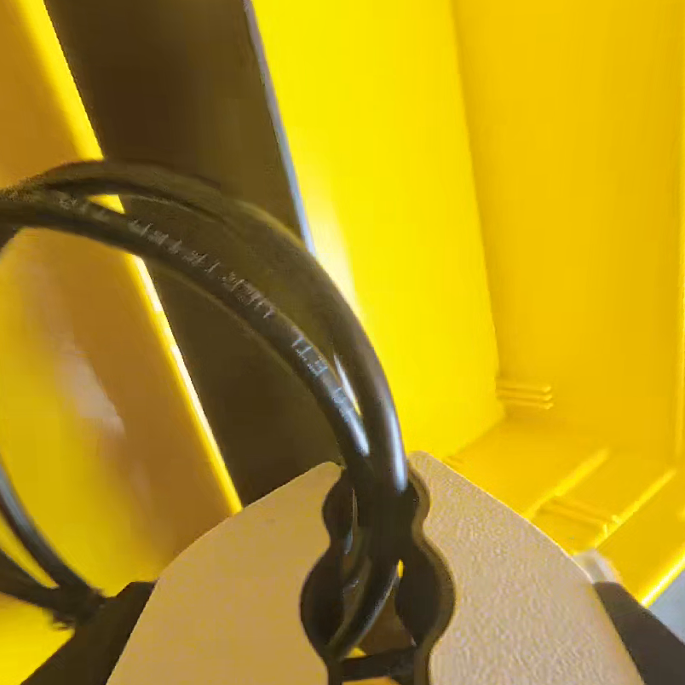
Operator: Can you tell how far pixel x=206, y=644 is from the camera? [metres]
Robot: 0.079
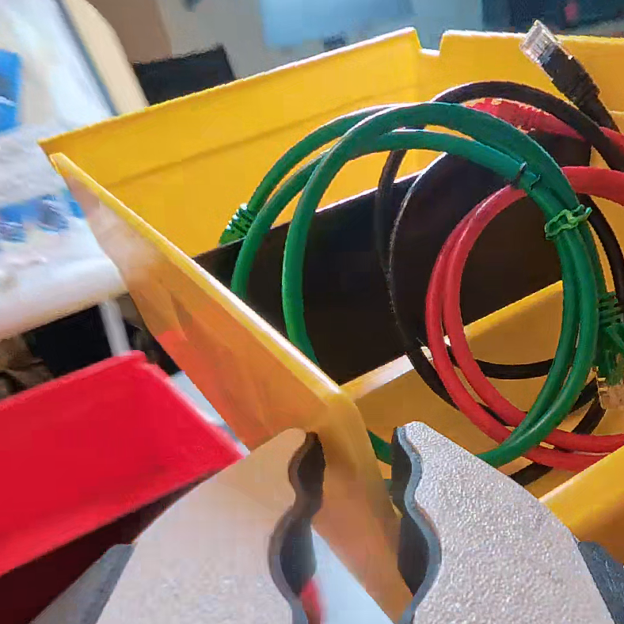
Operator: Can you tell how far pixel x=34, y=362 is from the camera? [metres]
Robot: 2.928
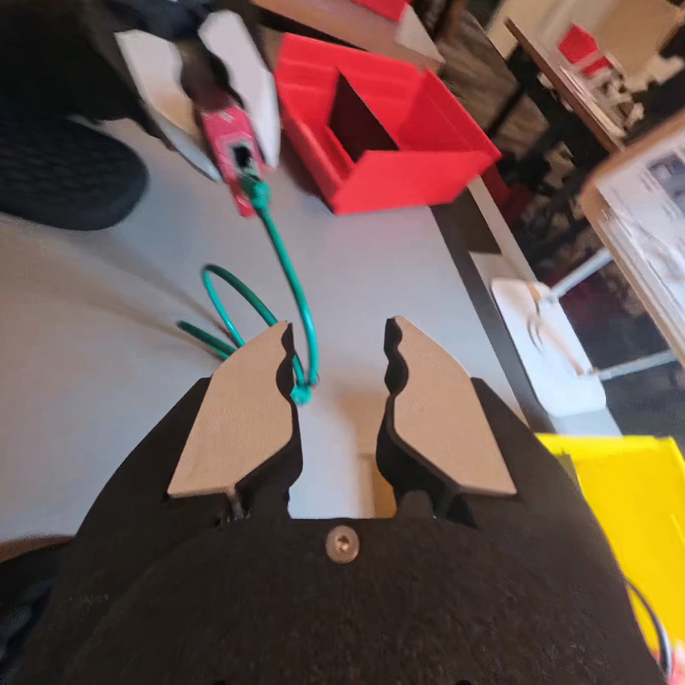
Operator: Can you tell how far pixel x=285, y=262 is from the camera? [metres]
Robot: 0.181
